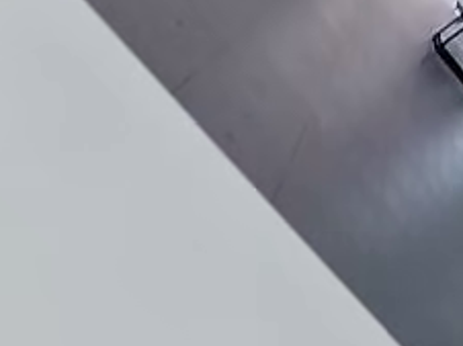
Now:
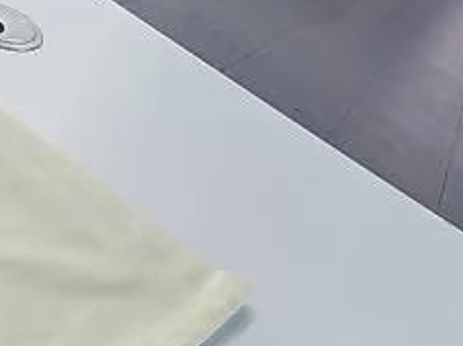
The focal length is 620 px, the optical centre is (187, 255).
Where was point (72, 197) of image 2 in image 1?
out of view
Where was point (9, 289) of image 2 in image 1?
out of view
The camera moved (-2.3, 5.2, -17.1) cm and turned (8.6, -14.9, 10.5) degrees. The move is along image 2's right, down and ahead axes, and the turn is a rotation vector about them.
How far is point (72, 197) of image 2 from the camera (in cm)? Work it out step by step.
Same point in image 1: out of view, so can't triangulate
Depth ≈ 31.1 cm
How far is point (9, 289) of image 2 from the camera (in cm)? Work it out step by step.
Same point in image 1: out of view, so can't triangulate
Depth ≈ 25.3 cm
